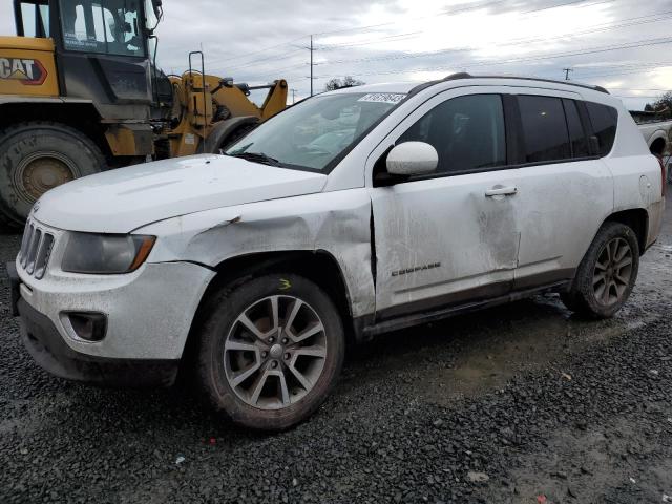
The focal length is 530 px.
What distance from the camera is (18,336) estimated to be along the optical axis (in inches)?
148

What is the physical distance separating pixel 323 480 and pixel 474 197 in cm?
180

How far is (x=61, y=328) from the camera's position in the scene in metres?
2.32

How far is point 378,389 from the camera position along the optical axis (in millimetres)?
3172

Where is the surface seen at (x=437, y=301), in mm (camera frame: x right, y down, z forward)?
(608, 299, 3209)

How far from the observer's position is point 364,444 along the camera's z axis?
2633 mm

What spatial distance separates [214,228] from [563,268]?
103 inches

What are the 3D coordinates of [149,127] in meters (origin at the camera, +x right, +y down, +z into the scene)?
(-2.58, -1.72, 7.41)

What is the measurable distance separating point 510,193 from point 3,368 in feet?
11.0

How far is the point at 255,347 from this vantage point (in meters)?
2.62

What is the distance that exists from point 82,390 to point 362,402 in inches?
63.4

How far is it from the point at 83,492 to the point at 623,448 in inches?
99.3

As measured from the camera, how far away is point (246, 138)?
393 cm

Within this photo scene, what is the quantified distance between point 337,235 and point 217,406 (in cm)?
101

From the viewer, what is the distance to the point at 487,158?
3.40 m

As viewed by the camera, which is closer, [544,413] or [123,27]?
[544,413]

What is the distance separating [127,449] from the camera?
2.55 meters

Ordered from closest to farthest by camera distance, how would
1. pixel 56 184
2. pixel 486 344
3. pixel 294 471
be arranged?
pixel 294 471
pixel 486 344
pixel 56 184

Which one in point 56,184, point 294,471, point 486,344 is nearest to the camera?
point 294,471

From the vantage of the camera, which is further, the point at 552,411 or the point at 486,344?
the point at 486,344

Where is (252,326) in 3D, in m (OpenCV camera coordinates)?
(-0.40, 0.36, 2.59)

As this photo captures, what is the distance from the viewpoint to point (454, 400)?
306 centimetres
